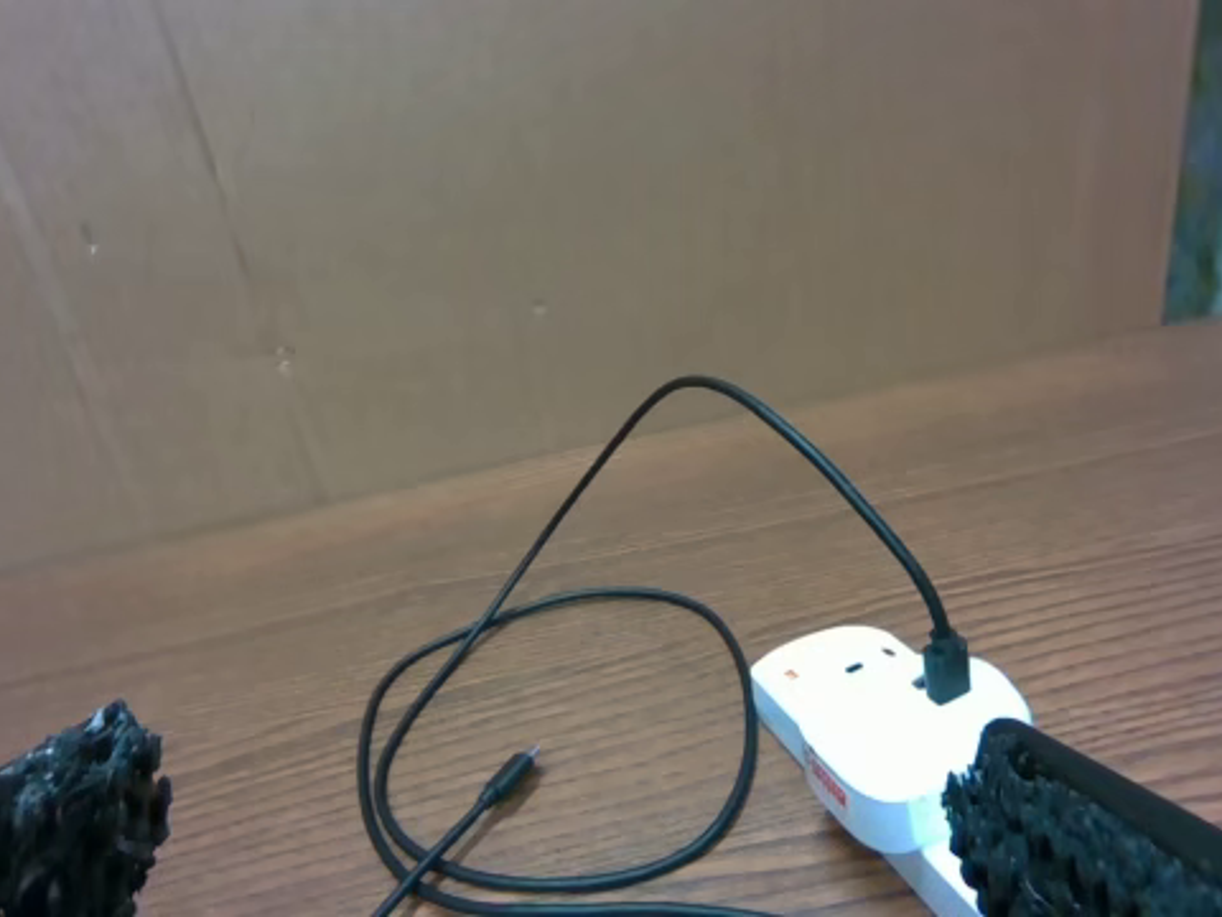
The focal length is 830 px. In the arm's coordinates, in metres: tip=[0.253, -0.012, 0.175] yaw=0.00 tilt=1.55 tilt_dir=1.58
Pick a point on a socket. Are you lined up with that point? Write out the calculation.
Socket: at (871, 714)
Spot straight below the gripper: below the picture
Offset right in the picture ≈ 0.071 m
Offset up in the picture ≈ 0.136 m
Picture right, in the arm's axes = (cos(yaw), sin(yaw)) = (cos(0.00), sin(0.00)) = (1.000, 0.000)
Picture up, in the arm's axes = (-sin(yaw), cos(yaw)) = (0.000, 1.000)
Move = offset right × picture right + offset up × picture up = 0.071 × (1.000, 0.000) + 0.136 × (0.000, 1.000) = (0.071, 0.136) m
Target = tip + move = (0.253, -0.012) + (0.071, 0.136) = (0.324, 0.124) m
Length of the move = √(0.071² + 0.136²) = 0.153 m
Lined up (within 0.02 m)? 0.153 ≥ 0.02, so no
